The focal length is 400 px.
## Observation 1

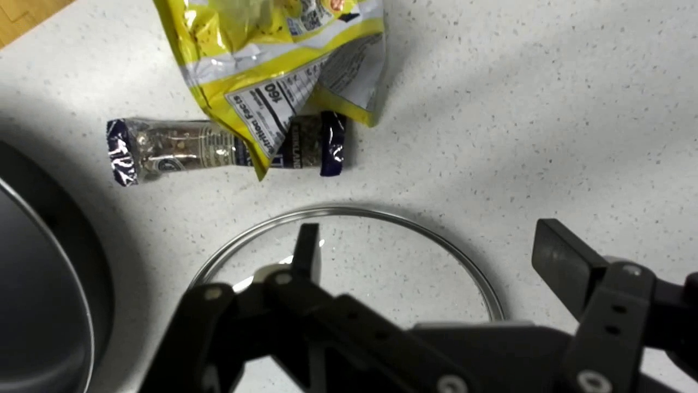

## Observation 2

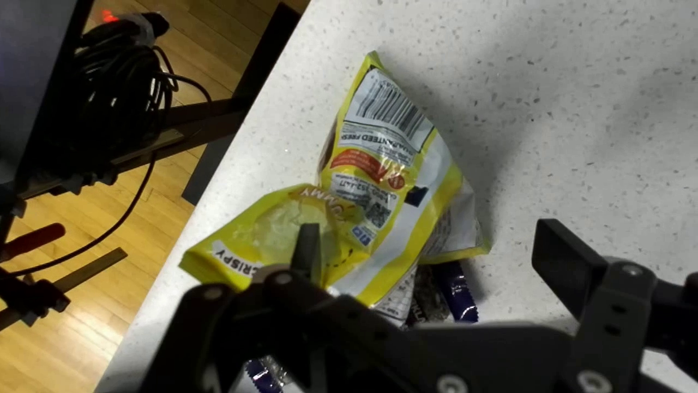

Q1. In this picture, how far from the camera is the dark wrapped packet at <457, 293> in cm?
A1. ~23.4 centimetres

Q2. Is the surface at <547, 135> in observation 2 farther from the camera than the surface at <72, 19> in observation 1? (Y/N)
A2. N

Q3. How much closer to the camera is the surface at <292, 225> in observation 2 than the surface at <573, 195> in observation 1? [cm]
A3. 13.4 centimetres

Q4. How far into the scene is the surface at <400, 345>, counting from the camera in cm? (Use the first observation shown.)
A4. ~8.0 centimetres

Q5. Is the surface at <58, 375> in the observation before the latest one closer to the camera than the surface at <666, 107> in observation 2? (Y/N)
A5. N

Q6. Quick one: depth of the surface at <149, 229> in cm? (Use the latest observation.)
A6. ~130.4 centimetres

